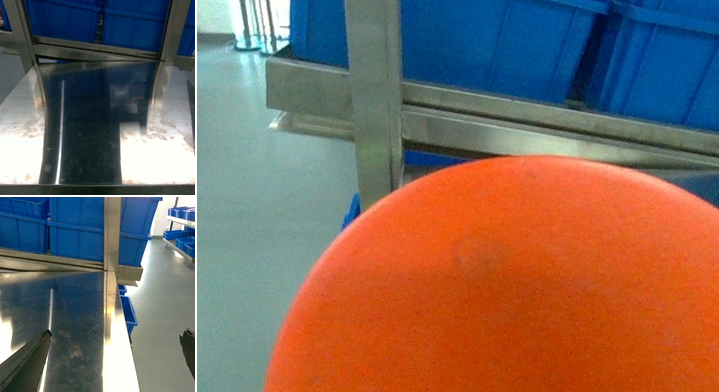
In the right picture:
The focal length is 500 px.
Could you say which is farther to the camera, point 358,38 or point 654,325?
point 358,38

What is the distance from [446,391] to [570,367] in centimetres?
1.5

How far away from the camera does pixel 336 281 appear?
0.069m

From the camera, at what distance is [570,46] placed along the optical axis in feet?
2.611

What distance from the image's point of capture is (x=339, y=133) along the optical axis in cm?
74.4

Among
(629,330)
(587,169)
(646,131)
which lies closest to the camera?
(629,330)

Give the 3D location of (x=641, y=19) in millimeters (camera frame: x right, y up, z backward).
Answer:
(252, 243, -721)

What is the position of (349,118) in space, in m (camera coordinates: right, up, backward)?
(-0.157, 0.110, -0.731)

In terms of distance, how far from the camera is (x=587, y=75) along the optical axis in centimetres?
88.1

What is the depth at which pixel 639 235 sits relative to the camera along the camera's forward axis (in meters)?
0.071

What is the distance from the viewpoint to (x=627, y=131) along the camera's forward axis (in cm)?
76.9

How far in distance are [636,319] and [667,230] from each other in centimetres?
1.6

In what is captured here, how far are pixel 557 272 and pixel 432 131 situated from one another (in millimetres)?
659

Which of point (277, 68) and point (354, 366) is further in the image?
point (277, 68)

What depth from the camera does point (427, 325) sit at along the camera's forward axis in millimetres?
63

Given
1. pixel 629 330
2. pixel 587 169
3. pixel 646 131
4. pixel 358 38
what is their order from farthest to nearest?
pixel 646 131 > pixel 358 38 > pixel 587 169 > pixel 629 330

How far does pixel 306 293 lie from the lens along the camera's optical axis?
0.071 metres

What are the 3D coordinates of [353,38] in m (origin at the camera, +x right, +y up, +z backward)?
(-0.130, 0.193, -0.632)

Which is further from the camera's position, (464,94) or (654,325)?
(464,94)

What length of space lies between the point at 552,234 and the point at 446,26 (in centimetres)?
75.5

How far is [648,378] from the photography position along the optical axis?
0.058 metres

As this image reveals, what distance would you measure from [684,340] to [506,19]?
76.7cm

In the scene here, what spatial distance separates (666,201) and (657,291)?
0.058ft
